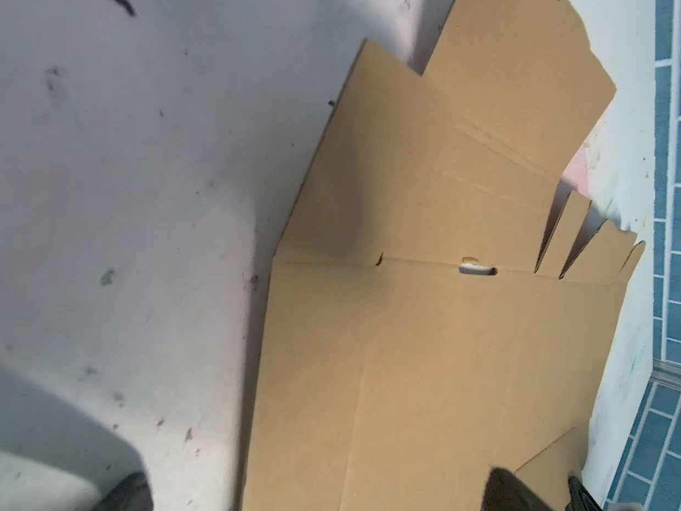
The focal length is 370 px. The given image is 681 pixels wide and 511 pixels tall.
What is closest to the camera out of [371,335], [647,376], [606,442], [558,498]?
[371,335]

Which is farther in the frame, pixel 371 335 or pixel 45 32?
pixel 371 335

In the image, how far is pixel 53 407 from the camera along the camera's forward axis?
0.239 ft

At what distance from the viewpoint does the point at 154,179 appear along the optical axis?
3.15 inches

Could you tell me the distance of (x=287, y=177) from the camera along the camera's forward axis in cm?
10.3

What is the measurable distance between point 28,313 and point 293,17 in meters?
0.089

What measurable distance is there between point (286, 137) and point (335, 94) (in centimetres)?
2.1

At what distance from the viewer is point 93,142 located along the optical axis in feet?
0.234

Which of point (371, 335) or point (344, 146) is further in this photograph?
point (371, 335)

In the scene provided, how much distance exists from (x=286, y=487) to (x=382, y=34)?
14.0 centimetres

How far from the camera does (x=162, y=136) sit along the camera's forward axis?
0.080m

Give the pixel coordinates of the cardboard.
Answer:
[430,358]

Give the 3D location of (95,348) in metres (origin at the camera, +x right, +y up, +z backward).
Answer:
(-0.054, -0.019, -0.077)

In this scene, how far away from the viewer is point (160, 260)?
0.083 m

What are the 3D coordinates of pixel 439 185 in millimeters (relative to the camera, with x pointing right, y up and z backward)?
(38, 25, -146)

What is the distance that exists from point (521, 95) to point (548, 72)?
2.8cm

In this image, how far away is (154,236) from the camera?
8.2 cm

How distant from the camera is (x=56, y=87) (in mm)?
66
